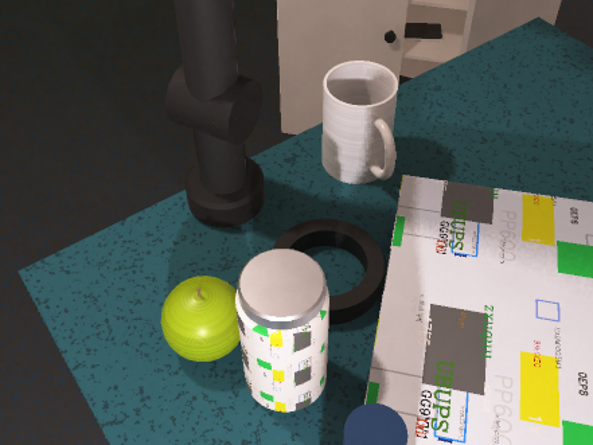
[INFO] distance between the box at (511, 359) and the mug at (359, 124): 26.5 cm.
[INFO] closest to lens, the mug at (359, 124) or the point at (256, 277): The point at (256, 277).
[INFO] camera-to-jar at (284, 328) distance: 50.7 cm.
